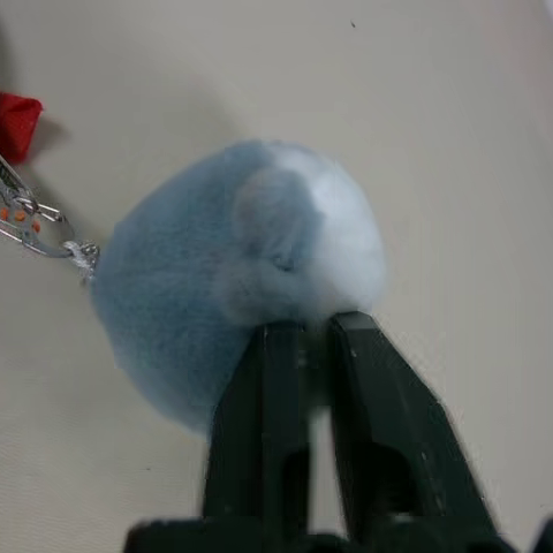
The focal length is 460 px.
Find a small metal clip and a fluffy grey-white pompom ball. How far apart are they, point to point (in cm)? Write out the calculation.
Small metal clip: at (9, 212), depth ≈ 13.8 cm
Fluffy grey-white pompom ball: at (237, 277), depth ≈ 8.8 cm
Gap across the image ≈ 7.4 cm
Depth gap = 13.8 − 8.8 = 5.0 cm
Distance = √(gap across the image² + depth gap²) = √(7.4² + 5.0²) = 8.9 cm
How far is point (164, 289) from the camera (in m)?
0.094
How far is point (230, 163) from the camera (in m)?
0.099
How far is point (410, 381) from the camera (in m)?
0.073
